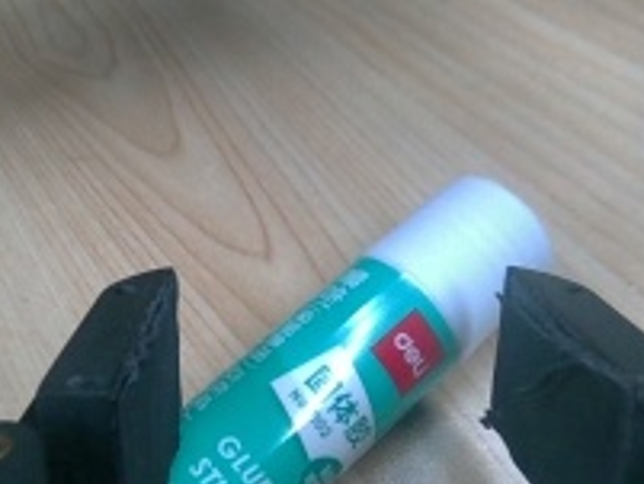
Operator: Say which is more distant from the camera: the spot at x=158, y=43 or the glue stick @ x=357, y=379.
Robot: the spot at x=158, y=43
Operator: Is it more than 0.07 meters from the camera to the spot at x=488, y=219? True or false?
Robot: true
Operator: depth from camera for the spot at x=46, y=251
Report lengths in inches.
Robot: about 6.0 inches
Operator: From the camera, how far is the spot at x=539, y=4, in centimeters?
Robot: about 19.2 centimeters
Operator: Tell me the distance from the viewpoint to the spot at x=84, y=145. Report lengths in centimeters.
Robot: about 17.0 centimeters
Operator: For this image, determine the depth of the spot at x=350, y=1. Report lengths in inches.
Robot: about 7.8 inches
